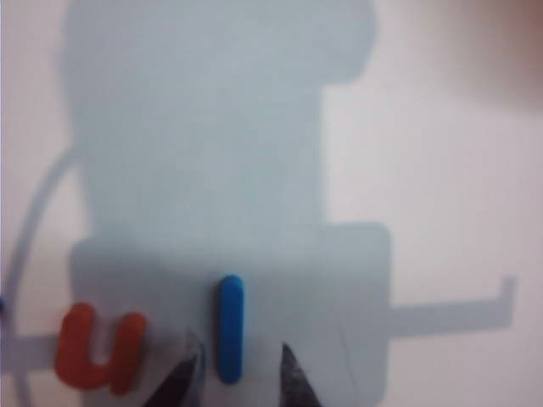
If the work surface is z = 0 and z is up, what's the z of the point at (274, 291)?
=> 0.0 centimeters.
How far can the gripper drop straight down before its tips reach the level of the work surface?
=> 2.4 centimeters.
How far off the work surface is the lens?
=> 11.3 centimeters.
